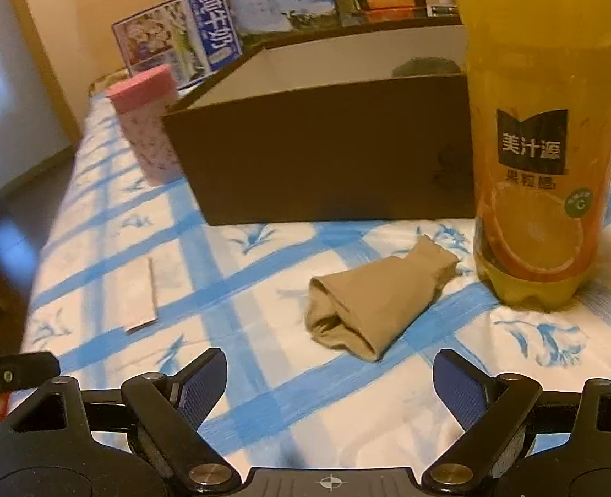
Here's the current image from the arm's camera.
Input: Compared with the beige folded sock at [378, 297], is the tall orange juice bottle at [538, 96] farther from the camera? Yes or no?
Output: No.
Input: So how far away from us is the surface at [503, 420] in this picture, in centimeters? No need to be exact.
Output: I'd estimate 7 centimeters.
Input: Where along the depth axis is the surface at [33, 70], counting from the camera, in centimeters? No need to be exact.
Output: The depth is 214 centimeters.
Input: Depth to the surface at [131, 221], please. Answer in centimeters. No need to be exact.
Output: I'd estimate 45 centimeters.
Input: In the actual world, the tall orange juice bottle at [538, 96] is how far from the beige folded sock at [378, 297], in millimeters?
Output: It comes to 148 millimeters.
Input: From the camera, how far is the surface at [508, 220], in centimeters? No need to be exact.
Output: The surface at [508, 220] sits about 20 centimeters away.
